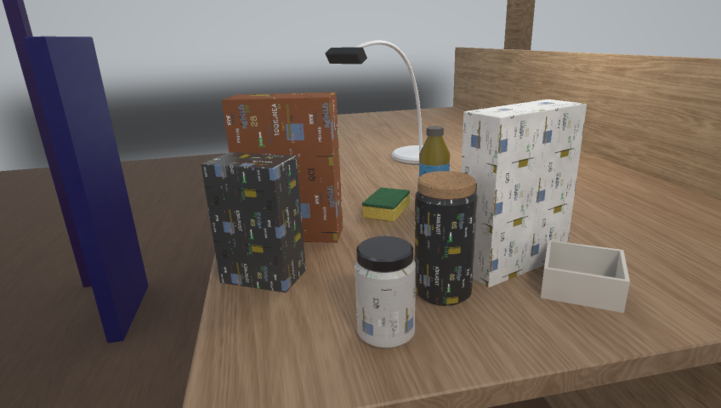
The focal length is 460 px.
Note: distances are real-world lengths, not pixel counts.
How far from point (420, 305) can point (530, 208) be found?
189mm

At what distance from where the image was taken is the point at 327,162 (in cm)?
68.7

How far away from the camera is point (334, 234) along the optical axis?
0.727 m

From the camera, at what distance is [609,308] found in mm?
532

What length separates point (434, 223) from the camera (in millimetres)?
514

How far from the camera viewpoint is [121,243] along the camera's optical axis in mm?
1985

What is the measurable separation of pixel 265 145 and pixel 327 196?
0.121 m

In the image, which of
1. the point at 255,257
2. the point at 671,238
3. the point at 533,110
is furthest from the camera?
the point at 671,238

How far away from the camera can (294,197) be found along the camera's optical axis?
59.5 centimetres

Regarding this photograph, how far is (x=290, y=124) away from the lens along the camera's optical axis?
26.46 inches

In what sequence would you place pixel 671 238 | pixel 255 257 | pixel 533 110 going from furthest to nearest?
pixel 671 238 > pixel 255 257 > pixel 533 110

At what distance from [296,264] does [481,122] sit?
0.301 meters

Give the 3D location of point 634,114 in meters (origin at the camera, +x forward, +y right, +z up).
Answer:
(1.026, 0.618, 0.202)

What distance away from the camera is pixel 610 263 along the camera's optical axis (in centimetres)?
59.4

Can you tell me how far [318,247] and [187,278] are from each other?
189.2cm

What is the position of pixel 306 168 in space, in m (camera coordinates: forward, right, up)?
(0.694, -0.082, 0.054)

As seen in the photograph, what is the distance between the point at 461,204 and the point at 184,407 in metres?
0.340

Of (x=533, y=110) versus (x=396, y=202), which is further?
(x=396, y=202)

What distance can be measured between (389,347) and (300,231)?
215 millimetres

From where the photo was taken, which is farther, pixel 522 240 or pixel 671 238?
pixel 671 238

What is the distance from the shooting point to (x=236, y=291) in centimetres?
60.3

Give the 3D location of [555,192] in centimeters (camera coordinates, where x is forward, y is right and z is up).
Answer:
(60.3, 25.8, 1.5)
